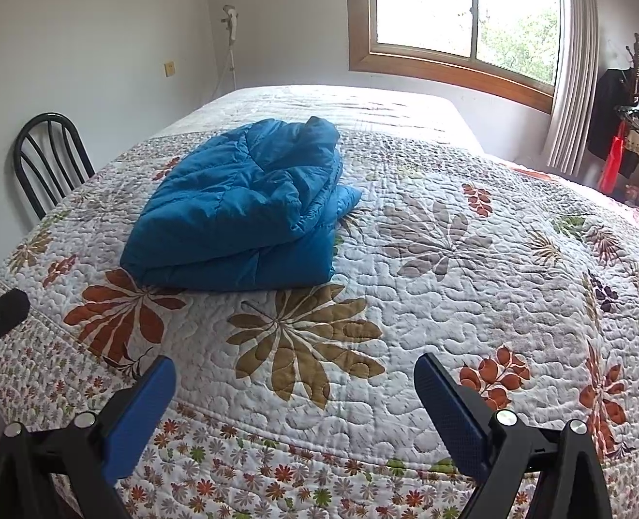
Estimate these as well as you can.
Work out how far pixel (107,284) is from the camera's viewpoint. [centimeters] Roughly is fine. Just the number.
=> 31
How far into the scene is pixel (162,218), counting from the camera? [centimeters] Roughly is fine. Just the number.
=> 26
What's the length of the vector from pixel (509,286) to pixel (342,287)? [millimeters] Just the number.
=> 205
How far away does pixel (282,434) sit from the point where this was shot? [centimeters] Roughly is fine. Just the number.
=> 20
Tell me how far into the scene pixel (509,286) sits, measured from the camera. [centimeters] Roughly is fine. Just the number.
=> 30
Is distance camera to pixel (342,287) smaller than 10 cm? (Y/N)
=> N
